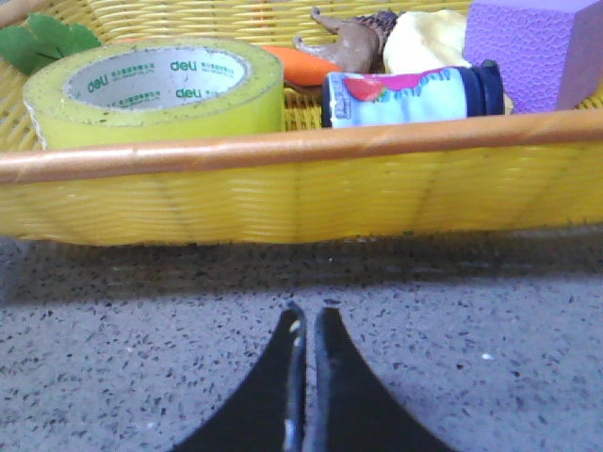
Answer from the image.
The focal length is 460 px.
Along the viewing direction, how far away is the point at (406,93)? 20.7 cm
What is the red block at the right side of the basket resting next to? The block there is purple, not red.
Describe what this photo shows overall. A yellow basket holding a mix of small items sits on a grey speckled surface. Inside are a roll of tape, a small printed bottle, a purple block and something orange like a carrot. Dark gripper fingers reach in from the bottom of the view.
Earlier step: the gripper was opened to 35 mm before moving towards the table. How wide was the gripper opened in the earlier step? The gripper was opened to 35 mm.
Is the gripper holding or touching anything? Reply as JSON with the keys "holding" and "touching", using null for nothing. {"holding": null, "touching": null}
